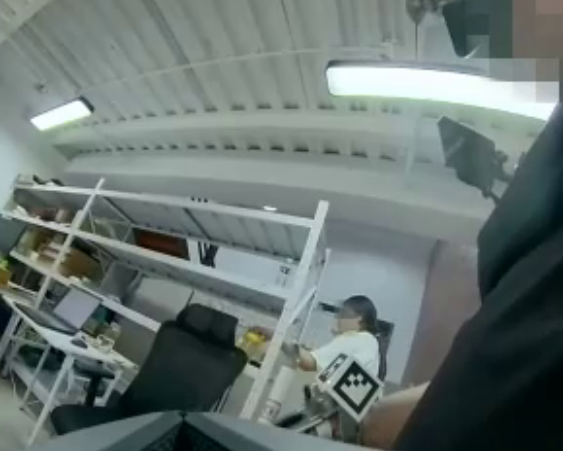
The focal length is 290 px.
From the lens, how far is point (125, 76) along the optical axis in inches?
97.15

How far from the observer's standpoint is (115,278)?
355.4 centimetres

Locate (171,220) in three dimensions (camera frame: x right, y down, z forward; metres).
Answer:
(-0.927, -0.060, 2.413)

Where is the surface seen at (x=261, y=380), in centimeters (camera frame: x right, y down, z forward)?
(-6.4, 73.7, 130.9)

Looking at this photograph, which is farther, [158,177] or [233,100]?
[158,177]

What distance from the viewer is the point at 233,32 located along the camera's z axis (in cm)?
194.5

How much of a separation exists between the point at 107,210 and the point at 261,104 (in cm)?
182.8

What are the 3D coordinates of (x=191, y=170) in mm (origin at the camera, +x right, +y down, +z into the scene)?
(-934, -616, 3058)

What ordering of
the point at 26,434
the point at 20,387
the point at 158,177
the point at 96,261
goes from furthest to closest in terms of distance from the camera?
the point at 158,177
the point at 96,261
the point at 20,387
the point at 26,434

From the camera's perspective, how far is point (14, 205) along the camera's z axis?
288.4cm

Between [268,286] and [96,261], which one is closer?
[268,286]

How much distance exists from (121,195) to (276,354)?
183.9 centimetres

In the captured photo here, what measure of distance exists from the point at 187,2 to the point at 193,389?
244.6cm

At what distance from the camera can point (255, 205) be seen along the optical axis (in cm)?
310.1

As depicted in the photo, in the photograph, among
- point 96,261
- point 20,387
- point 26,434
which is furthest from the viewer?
point 96,261

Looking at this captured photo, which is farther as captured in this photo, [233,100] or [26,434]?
[233,100]

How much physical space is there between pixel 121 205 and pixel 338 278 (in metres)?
4.112

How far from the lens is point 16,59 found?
227.7 cm

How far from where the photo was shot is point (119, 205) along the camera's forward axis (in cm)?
247.1

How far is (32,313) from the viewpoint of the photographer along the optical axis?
45.22 inches

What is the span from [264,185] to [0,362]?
9.463 feet

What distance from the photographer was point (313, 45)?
6.302 feet

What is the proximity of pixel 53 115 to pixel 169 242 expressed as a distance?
277.6cm
